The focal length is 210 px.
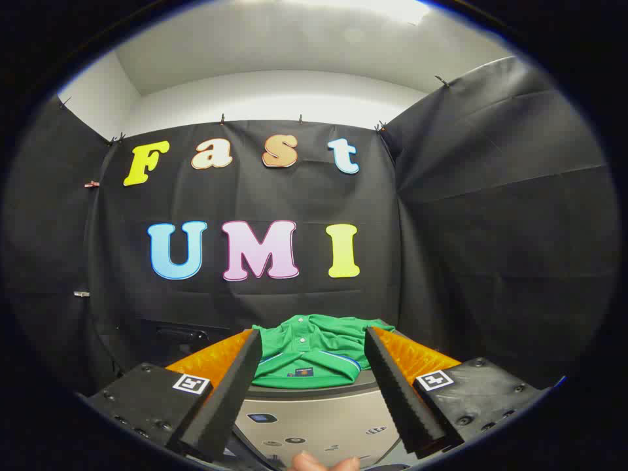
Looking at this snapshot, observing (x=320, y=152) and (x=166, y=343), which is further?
(x=320, y=152)

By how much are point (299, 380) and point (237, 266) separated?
742 millimetres

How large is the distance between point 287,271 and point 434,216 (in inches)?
29.15

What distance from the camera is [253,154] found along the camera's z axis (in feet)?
3.528

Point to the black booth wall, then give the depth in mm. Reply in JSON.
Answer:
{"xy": [477, 229], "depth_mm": 646}

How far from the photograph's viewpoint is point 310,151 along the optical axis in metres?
1.161

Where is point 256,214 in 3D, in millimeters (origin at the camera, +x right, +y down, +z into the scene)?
(-277, -115, 1000)

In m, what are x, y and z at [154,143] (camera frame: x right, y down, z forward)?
(-0.996, -0.679, 0.943)

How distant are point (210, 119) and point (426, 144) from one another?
4.225 ft

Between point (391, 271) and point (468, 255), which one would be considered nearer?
point (468, 255)

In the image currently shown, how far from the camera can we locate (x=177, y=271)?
840 mm

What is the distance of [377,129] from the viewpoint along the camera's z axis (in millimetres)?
1256

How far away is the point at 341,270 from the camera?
1.020 metres

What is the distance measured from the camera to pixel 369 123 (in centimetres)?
129.4

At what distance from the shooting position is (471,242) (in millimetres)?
676

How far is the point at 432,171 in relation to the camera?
2.793 feet

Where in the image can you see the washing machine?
[314,418]

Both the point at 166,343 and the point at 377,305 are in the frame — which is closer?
the point at 166,343

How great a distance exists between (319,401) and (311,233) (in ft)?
2.837

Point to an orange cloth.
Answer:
(216,359)

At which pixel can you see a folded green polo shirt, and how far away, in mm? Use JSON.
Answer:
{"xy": [311, 354], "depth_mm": 312}
